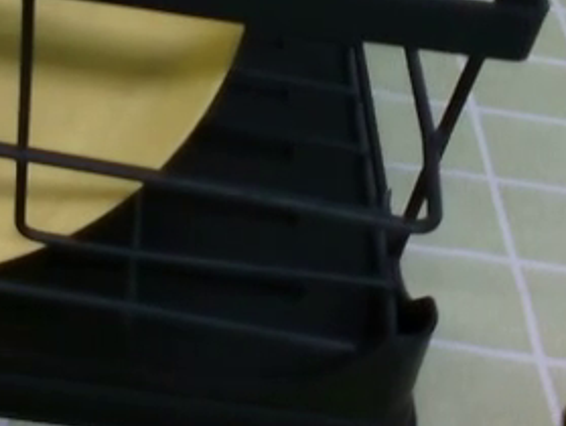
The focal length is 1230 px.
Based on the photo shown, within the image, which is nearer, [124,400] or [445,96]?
[124,400]

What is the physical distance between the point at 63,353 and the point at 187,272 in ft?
0.17

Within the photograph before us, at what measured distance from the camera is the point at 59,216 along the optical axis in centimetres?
33.6

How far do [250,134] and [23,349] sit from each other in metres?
0.13

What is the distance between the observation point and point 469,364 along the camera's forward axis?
38.0 cm

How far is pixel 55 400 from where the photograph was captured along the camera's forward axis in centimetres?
32.2

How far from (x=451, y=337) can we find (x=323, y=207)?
0.353 feet

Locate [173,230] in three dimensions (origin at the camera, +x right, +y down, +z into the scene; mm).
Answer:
(-33, 5, 370)

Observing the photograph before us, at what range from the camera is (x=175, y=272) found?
0.36 meters

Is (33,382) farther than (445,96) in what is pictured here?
No

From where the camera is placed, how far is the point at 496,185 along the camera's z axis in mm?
443

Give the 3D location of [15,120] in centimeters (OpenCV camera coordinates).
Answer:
(-7.2, -2.5, 32.5)

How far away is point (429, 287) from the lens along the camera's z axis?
400mm

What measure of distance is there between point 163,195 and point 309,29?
13.4cm

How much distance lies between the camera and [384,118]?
1.470ft

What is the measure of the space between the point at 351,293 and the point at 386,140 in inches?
3.66

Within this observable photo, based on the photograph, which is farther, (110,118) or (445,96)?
(445,96)

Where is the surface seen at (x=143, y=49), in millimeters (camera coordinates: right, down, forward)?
(-37, -43, 323)

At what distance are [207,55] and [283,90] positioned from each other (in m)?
0.11

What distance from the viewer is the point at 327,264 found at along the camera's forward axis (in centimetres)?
37.5

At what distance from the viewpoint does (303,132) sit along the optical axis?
1.374 feet
